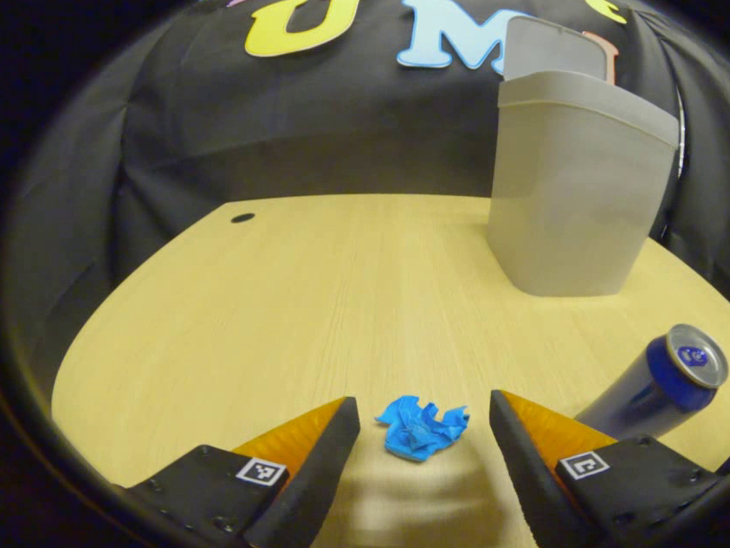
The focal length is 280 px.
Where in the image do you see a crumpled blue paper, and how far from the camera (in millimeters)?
(420, 427), 156 millimeters

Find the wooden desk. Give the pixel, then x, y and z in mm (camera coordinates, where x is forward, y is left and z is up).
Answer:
[281,308], at (308, 98, -43)

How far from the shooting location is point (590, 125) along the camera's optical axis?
16.5 cm

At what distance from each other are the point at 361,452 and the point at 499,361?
15.1 centimetres

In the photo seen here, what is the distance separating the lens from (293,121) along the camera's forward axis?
1.970ft

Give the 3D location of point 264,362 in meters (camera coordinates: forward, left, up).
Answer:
(0.238, 0.098, -0.092)

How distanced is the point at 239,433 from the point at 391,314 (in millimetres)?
202

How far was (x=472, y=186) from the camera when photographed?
0.649 metres

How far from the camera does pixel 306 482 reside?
0.067 metres

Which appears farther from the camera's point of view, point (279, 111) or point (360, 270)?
point (279, 111)

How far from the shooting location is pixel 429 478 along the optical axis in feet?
0.435

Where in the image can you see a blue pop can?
(657,383)

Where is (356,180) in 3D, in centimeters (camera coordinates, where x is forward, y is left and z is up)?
(68.7, 3.0, 27.4)

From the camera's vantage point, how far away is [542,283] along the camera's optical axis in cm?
28.8

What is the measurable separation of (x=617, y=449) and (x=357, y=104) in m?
0.753

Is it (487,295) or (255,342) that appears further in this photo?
(487,295)

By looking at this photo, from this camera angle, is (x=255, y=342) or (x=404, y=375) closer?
(x=404, y=375)

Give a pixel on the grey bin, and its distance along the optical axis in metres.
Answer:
(579, 191), 0.209 metres

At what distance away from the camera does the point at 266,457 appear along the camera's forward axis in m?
0.080

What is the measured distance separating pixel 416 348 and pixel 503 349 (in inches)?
3.35

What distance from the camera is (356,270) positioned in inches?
14.71
